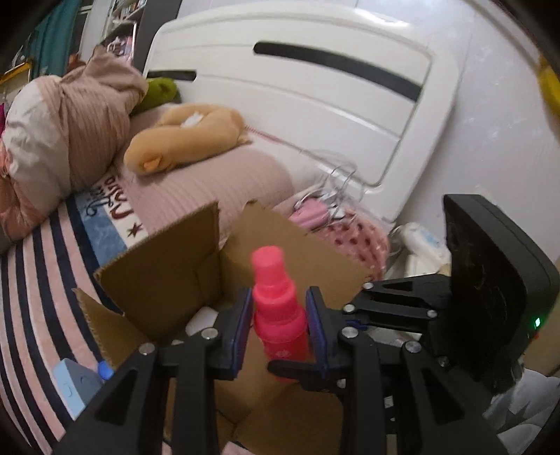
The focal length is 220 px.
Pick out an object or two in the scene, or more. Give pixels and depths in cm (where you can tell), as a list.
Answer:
- white headboard [315,98]: 49.8 cm
- bundled pink quilt [70,129]
- open cardboard box [168,280]: 19.0 cm
- tan plush toy [182,137]: 38.5 cm
- pink spray bottle [278,308]: 9.5 cm

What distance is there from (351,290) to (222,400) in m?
0.207

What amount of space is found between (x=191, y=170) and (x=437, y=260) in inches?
25.40

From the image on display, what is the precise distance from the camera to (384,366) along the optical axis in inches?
2.55

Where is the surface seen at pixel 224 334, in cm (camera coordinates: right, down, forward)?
(-2.3, 4.0, 7.9)

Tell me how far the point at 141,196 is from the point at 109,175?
0.237m

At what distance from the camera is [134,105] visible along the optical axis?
427 millimetres

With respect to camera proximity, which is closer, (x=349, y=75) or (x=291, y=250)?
(x=291, y=250)

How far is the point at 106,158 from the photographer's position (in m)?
0.414

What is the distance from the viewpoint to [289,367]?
0.349 ft

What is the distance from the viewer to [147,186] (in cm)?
38.4

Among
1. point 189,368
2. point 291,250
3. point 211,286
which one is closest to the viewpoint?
point 189,368

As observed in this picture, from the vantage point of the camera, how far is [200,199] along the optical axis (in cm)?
34.0

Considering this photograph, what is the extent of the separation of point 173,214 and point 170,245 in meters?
0.181

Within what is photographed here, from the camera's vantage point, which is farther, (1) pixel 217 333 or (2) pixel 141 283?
(2) pixel 141 283

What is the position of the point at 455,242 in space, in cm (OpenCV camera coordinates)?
(10.7, 0.3, 9.7)

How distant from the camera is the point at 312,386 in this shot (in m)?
0.102

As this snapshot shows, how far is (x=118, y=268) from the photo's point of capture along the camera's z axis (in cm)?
13.1
